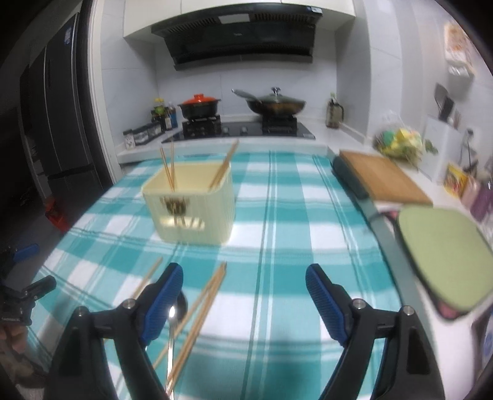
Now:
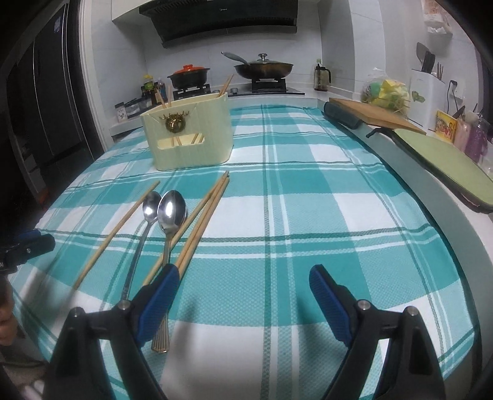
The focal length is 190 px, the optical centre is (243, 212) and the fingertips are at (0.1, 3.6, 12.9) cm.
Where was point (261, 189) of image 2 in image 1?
[254, 287]
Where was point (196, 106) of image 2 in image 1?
[196, 195]
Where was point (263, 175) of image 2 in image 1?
[259, 269]
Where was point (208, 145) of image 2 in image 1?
[208, 230]
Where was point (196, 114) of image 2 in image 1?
[197, 201]
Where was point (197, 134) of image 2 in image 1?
[197, 218]
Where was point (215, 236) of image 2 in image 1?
[210, 333]
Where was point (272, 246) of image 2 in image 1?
[254, 349]
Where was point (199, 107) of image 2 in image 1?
[199, 196]
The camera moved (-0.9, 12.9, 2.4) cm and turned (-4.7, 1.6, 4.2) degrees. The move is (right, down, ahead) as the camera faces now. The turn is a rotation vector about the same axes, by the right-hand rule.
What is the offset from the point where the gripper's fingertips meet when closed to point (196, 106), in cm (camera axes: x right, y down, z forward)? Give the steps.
Same point in image 1: (196, 195)
Lens distortion: too large to triangulate
Depth ≈ 26.8 cm
Right of the camera ≈ -7.6 cm
Down from the camera ≈ -17.5 cm
Offset = (right, down, depth) − fingertips = (-7.6, -17.5, 26.8) − (0.1, 3.6, 12.9) = (-7.7, -21.1, 13.9) cm
Between the fingers? no
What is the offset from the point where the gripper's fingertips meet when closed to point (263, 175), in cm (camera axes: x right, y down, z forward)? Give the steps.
Same point in image 1: (259, 269)
Lens distortion: small
Corrected for the turn = (259, 269) rotated by (4.7, -1.6, -4.2) degrees = (257, 251)
Shift in y = 251 − 175 = 76 px
Pixels from centre = 251 − 212 = 39 px
Depth = (focal length × move down − pixels from centre × move ahead) / shift = (190 × 12.9 − 39 × 2.4) / 76 = (2451 − 93.6) / 76 = 2357.4 / 76 = 31.0 cm
Right of the camera ≈ 3.4 cm
Down from the camera ≈ -6.3 cm
Offset = (right, down, depth) − fingertips = (3.4, -6.3, 31.0) − (0.1, 3.6, 12.9) = (3.3, -9.9, 18.1) cm
Between the fingers? no
